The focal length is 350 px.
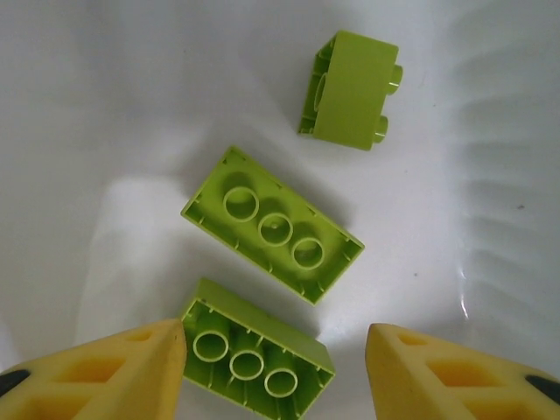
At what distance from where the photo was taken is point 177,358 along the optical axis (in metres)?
0.087

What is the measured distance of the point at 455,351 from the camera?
0.073 metres

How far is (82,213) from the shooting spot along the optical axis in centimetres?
13.6

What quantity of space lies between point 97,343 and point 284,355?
0.260ft

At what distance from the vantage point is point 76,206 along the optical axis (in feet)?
0.442

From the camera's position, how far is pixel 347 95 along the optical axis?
10.2 centimetres

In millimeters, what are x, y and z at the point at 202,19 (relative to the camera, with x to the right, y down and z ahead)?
(-25, -68, 120)

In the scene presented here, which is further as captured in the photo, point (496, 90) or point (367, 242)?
point (367, 242)

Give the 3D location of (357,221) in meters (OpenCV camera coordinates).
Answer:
(0.035, 0.004, 0.144)

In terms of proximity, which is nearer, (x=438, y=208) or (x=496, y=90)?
(x=496, y=90)

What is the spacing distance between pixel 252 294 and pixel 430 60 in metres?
0.117

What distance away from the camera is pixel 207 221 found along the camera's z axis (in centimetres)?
12.7

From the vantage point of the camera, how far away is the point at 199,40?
0.122m

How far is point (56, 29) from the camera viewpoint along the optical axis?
12.1 cm

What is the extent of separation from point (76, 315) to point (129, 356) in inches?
3.67

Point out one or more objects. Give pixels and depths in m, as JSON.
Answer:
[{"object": "upside-down lime brick", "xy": [255, 354], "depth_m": 0.129}]
